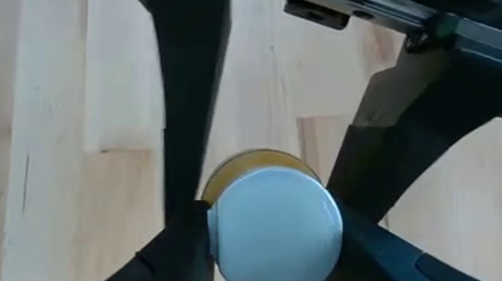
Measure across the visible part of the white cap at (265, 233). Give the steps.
Physical size ≈ 2.6 cm
Edges: (210, 233), (341, 233)
Size in pixels = 341 - 210 = 131 px
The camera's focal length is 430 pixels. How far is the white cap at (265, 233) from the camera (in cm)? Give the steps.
Depth = focal length · physical size / size in pixels = 430 · 2.6 / 131 = 8.5 cm
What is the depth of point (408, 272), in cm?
6.8
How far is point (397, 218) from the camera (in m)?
0.245
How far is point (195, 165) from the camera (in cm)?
11.4
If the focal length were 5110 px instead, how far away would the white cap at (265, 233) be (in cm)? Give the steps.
Depth = focal length · physical size / size in pixels = 5110 · 2.6 / 131 = 101.4 cm
